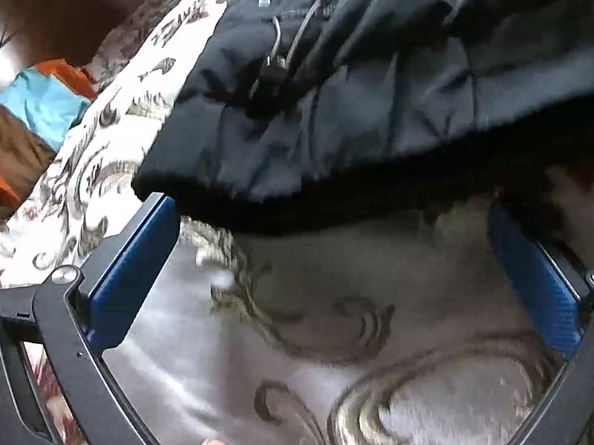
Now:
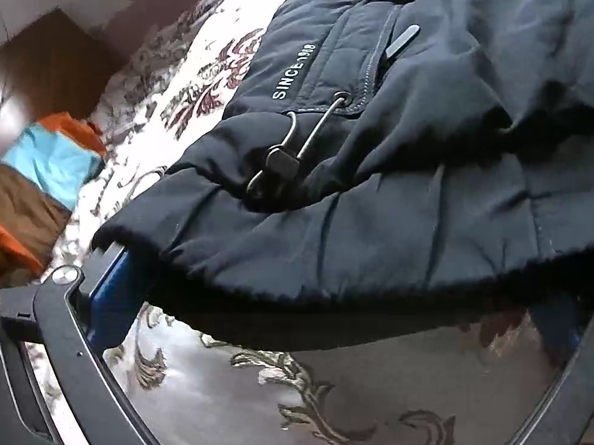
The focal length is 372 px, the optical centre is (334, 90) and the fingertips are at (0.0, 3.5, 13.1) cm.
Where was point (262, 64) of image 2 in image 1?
out of view
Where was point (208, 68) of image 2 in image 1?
out of view
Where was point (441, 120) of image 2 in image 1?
[396, 11]
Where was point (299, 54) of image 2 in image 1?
out of view
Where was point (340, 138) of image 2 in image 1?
[317, 38]
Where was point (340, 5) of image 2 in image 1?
out of view
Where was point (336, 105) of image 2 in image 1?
[315, 9]
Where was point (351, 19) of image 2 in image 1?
out of view
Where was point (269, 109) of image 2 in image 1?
[257, 17]
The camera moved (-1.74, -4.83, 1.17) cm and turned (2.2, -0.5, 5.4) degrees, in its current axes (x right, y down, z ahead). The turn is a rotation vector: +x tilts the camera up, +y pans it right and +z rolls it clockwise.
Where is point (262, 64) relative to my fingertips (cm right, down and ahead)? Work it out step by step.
In image 1: out of view, so can't triangulate
Estimated depth ≈ 24.3 cm
Right of the camera = (x - centre x) × depth / focal length = (262 - 334) × 24.3 / 372 = -4.7 cm
Down from the camera = (y - centre y) × depth / focal length = (64 - 90) × 24.3 / 372 = -1.7 cm
From the fingertips = (right, down, depth) - fingertips = (-4.7, -1.7, 24.3) - (0.0, 3.5, 13.1) = (-4.7, -5.2, 11.2) cm
Between the fingers? no
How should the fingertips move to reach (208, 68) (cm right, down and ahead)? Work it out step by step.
In image 1: out of view, so can't triangulate
Estimated depth ≈ 36.0 cm
Right of the camera ≈ -12.8 cm
Down from the camera ≈ -2.2 cm
From the fingertips = (right, down, depth) - fingertips = (-12.8, -2.2, 36.0) - (0.0, 3.5, 13.1) = (-12.8, -5.7, 22.9) cm
Between the fingers? no
